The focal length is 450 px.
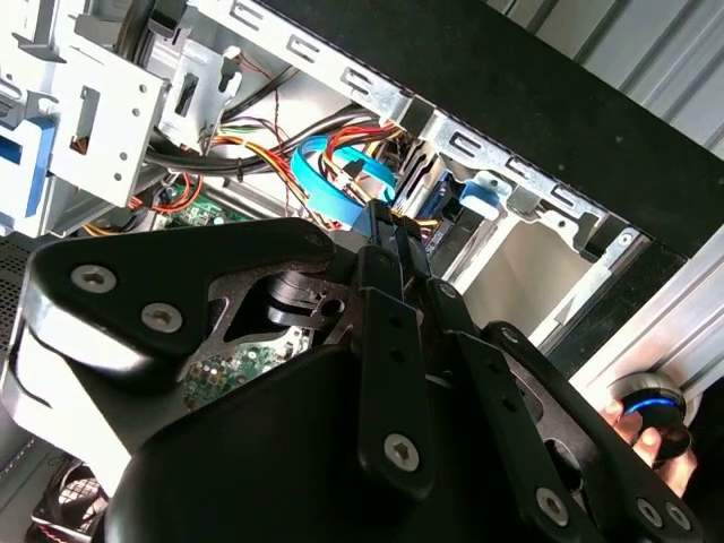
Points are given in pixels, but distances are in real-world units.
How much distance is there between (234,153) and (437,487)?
32.3cm

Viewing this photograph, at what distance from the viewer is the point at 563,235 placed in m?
0.201

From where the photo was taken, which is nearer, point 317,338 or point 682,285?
point 317,338

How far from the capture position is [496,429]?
7.7 cm

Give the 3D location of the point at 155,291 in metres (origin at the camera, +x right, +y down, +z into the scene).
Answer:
(-0.034, 0.004, 0.074)

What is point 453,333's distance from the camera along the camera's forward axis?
0.347ft

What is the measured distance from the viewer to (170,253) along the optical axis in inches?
3.28

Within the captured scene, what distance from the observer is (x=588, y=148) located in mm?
166

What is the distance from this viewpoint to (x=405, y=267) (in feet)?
0.450

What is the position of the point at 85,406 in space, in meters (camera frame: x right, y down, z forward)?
(-0.041, 0.021, 0.067)

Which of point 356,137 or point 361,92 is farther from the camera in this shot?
point 356,137

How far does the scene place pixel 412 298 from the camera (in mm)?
131

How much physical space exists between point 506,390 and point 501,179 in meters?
0.121

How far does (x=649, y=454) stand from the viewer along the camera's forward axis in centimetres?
37.9

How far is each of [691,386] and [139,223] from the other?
524 millimetres

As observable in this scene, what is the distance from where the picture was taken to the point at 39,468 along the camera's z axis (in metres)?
0.357

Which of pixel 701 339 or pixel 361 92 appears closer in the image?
pixel 361 92

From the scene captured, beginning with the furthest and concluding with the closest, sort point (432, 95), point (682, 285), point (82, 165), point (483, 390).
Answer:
point (682, 285), point (82, 165), point (432, 95), point (483, 390)

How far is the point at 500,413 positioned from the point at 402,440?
2.5cm

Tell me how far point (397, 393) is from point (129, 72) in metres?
0.170

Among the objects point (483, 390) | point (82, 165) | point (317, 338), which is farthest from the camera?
point (82, 165)

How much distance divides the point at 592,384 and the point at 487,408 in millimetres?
418

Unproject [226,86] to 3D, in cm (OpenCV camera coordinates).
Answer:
(-8.3, -11.3, 27.6)
